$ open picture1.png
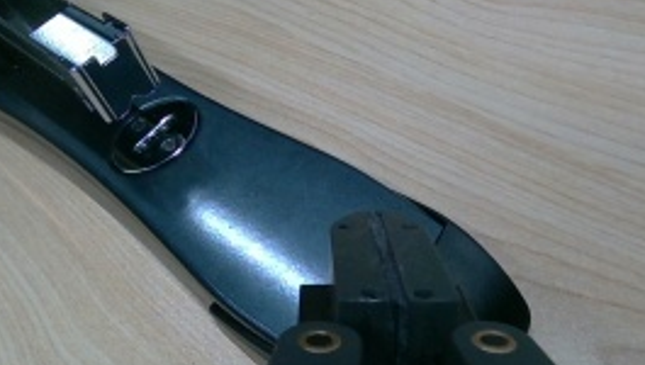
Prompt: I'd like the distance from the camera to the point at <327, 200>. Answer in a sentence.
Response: I'd say 12.4 centimetres.

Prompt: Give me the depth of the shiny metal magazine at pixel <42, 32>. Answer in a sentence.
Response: I'd say 14.7 centimetres.

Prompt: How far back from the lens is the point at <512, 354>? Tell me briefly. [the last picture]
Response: Looks like 6.2 centimetres.

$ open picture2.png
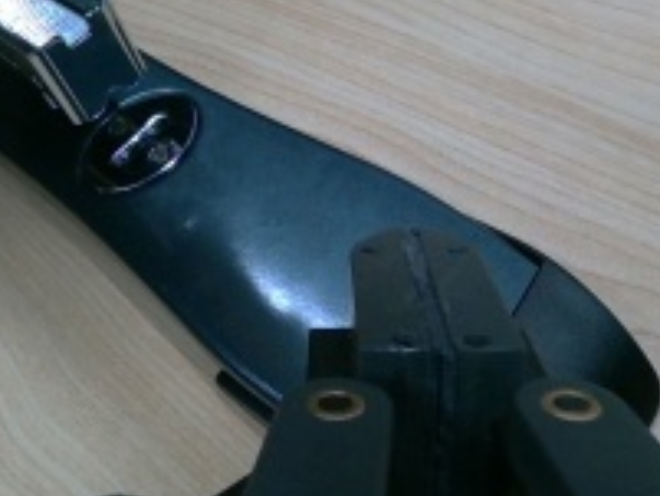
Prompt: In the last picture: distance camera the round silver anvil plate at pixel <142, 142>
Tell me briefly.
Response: Somewhere near 14.8 centimetres.

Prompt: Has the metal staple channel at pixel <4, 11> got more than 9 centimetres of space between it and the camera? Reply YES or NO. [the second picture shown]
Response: YES.

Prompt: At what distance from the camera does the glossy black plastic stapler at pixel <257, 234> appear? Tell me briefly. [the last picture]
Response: Depth: 13.3 centimetres.

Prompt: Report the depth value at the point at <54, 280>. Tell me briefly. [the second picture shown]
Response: Estimated at 15.5 centimetres.

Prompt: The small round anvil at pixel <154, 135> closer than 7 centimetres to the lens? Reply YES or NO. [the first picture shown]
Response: NO.

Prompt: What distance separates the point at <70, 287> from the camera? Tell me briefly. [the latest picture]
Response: Maybe 15.3 centimetres.

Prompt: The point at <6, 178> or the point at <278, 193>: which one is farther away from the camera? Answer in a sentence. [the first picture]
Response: It's the point at <6, 178>.

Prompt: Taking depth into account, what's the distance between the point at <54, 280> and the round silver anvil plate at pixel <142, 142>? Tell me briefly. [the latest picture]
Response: About 3.6 centimetres.

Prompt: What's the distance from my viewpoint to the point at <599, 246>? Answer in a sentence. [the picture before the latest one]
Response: It's about 12.5 centimetres away.

